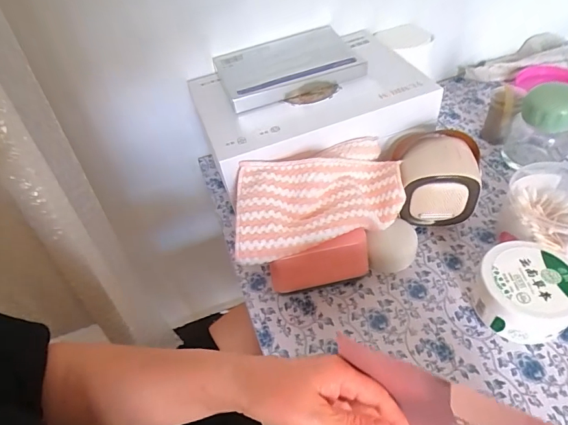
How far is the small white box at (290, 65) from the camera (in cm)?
54.2
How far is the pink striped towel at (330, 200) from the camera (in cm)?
45.7
